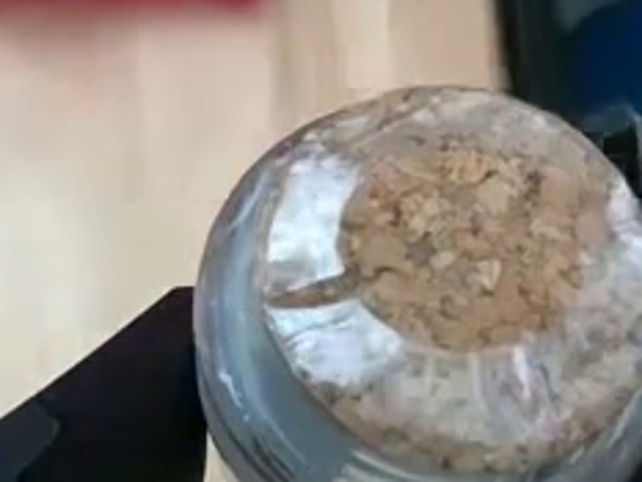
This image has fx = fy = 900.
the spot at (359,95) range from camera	11.8 in
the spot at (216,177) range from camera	10.7 in
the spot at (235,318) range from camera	2.9 in
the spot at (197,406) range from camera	3.4 in
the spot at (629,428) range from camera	2.7 in
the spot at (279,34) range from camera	11.6 in
